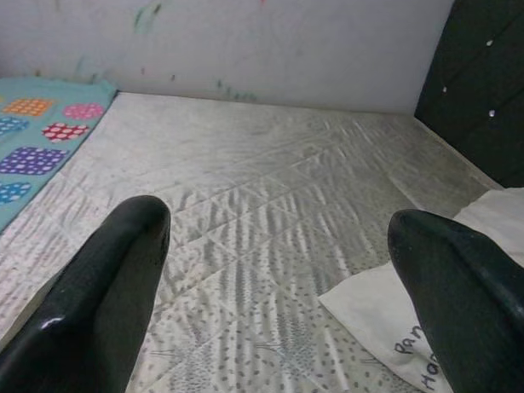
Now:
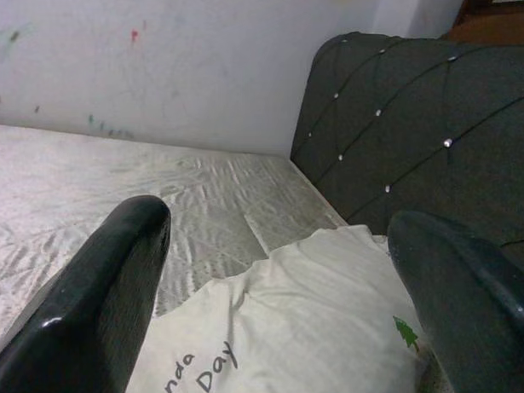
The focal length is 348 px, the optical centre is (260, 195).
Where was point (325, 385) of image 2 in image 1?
out of view
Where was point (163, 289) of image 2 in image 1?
[343, 245]
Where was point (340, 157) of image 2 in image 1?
[491, 113]
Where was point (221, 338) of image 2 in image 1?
hidden
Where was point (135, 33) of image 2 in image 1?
out of view
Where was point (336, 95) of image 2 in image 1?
[489, 43]
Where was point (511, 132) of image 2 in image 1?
out of view
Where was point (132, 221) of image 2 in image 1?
on the gripper
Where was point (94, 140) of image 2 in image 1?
[225, 104]
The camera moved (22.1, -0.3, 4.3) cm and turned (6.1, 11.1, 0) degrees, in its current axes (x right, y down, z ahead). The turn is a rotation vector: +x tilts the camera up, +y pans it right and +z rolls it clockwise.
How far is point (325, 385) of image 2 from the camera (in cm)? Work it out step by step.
Same point in image 1: out of view, so can't triangulate
Estimated depth ≈ 38.9 cm
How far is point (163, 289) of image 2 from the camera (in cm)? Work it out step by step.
Same point in image 1: (343, 245)
Lens distortion: small
With the camera's turn undone = (343, 245) rotated by (-6.1, -11.1, 0) degrees = (275, 282)
Parallax in x = 275 − 163 = 112 px
Pixels from centre = 275 − 260 = 15 px
Depth = (focal length × move right − pixels from centre × move ahead) ÷ parallax = (348 × 22.1 − 15 × 4.3) ÷ 112 = (7690.8 − 64.5) ÷ 112 = 7626.3 ÷ 112 = 68.1 cm
